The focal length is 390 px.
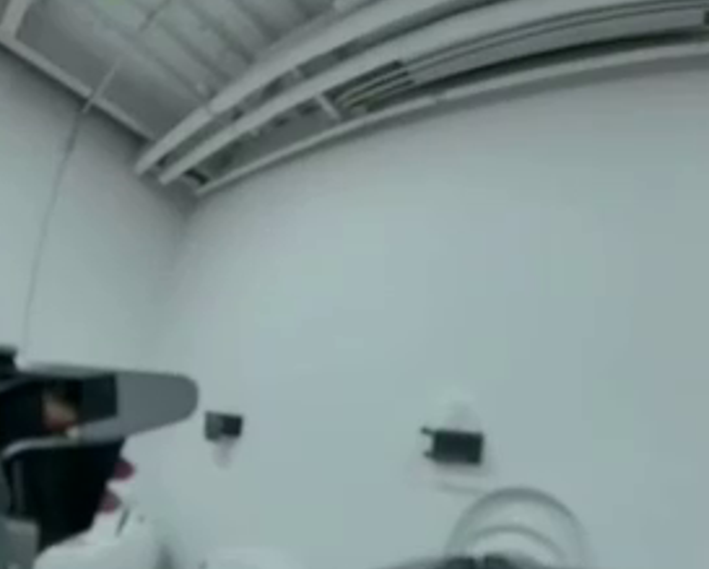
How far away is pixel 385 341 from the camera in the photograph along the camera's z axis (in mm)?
1412

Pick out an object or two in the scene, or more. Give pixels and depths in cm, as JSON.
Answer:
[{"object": "toilet seat", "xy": [523, 500], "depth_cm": 73.8}]

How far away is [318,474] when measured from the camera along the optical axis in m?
1.373

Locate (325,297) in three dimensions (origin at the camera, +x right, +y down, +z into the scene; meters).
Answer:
(-0.122, 0.053, 1.711)

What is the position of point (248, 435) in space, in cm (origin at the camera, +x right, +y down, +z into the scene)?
(-50.2, 65.0, 171.0)

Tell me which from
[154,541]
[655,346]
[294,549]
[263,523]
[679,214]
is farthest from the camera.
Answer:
[154,541]

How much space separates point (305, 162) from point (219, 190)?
94.2 cm

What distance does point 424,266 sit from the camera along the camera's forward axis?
1.442m

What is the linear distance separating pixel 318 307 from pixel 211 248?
1.255m

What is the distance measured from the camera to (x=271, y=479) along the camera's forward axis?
4.972 feet

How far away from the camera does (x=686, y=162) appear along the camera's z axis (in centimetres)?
96.9

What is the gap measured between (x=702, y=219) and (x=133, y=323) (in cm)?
316.0

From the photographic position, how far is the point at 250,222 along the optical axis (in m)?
2.425

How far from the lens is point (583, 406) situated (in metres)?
0.884

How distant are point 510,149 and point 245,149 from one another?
213.8 cm

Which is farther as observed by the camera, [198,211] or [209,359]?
[198,211]

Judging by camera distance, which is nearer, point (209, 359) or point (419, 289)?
point (419, 289)

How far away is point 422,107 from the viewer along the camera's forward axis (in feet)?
6.178
